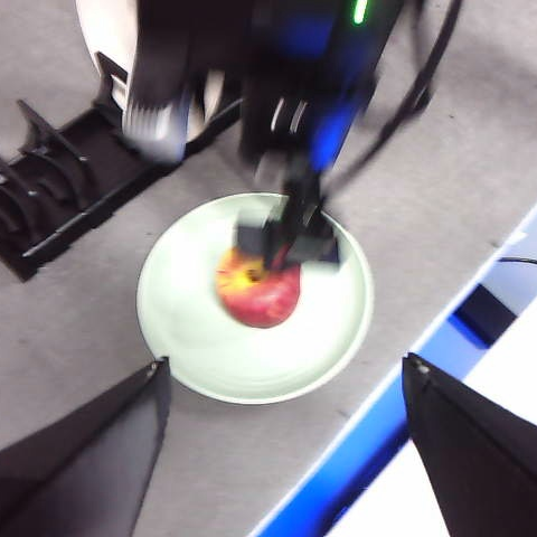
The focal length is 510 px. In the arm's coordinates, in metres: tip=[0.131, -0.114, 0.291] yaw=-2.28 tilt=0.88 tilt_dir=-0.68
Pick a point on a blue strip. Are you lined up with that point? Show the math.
Blue strip: pixel (368, 430)
Spot straight below the gripper: (302, 496)
Gap right in the image: about 0.055 m
Gap up in the image: about 0.048 m
Image right, in the arm's axes = (cos(yaw), sin(yaw)) = (cos(-2.28), sin(-2.28)) = (-0.651, -0.759)
Image up, in the arm's axes = (-sin(yaw), cos(yaw)) = (0.759, -0.651)
Move = gap right * image right + gap up * image up = 0.055 * (-0.651, -0.759) + 0.048 * (0.759, -0.651) = (0.001, -0.073) m
New position = tip + move = (0.131, -0.114) + (0.001, -0.073) = (0.132, -0.187) m
Distance to move = sqrt(0.001^2 + (-0.073)^2) = 0.073 m
Lined up (within 0.02 m)? 0.073 >= 0.02, so no
